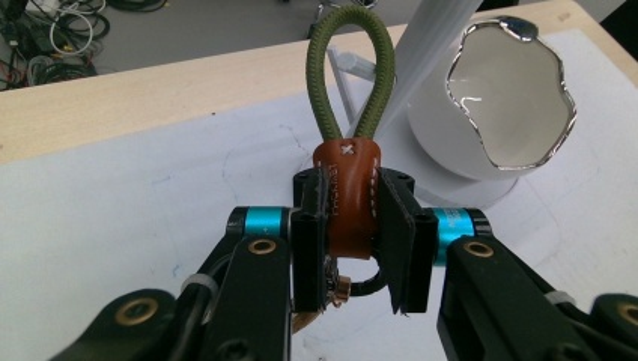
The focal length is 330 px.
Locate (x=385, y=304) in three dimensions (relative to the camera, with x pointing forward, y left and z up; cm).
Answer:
(24.8, -5.1, -9.5)

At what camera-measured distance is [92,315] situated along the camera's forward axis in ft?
0.654

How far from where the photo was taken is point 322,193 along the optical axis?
8.9cm

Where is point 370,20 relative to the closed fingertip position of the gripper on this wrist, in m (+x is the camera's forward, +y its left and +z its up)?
(0.002, -0.009, 0.064)

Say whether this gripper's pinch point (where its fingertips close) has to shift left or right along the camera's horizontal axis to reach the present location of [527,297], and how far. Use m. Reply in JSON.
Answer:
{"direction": "right", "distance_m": 0.027}

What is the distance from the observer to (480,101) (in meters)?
0.309

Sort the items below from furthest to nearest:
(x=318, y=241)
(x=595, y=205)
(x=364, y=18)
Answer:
1. (x=595, y=205)
2. (x=364, y=18)
3. (x=318, y=241)

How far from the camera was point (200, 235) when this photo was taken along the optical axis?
23.6 cm

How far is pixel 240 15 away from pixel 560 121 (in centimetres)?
122.3

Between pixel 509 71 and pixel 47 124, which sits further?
pixel 509 71

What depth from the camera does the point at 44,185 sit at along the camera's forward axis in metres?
0.223

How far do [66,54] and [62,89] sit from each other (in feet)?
2.940

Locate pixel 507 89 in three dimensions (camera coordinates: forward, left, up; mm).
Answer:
(299, -174, 84)

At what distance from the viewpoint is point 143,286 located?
0.699 feet

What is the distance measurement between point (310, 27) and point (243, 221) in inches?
53.31

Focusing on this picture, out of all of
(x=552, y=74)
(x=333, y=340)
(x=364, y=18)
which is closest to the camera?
(x=364, y=18)

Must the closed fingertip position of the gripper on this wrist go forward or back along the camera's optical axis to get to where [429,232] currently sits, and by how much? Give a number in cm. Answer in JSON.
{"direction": "back", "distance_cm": 3.8}

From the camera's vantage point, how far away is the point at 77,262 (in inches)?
8.23

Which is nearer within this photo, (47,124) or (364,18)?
(364,18)

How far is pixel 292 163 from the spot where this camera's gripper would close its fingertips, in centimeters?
17.2

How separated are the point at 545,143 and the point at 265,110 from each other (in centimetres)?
24.3

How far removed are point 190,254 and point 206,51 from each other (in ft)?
3.480

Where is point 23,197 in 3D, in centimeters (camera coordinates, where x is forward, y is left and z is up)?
(21.7, 19.8, -1.2)

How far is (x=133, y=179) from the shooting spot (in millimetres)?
240

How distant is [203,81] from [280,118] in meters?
0.088

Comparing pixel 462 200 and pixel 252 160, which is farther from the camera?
pixel 462 200

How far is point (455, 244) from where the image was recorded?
7.3 centimetres
